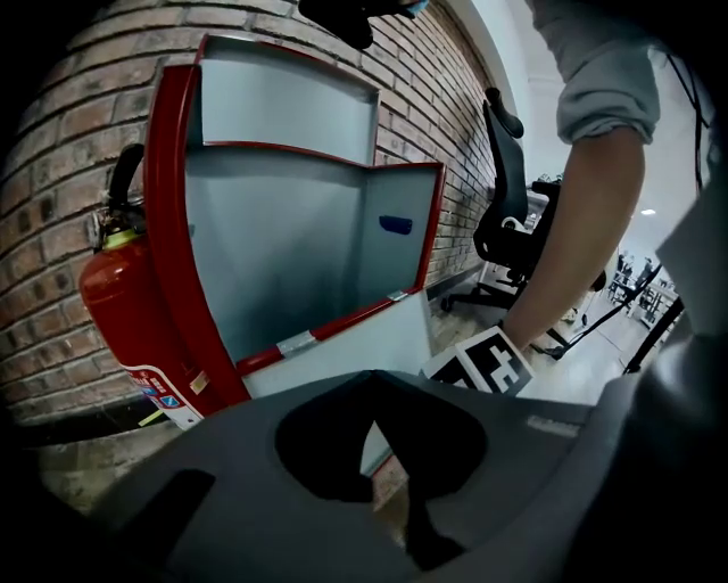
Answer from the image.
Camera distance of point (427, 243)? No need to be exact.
0.28 m
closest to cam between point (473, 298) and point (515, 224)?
point (515, 224)
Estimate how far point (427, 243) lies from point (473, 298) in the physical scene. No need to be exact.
0.65 m
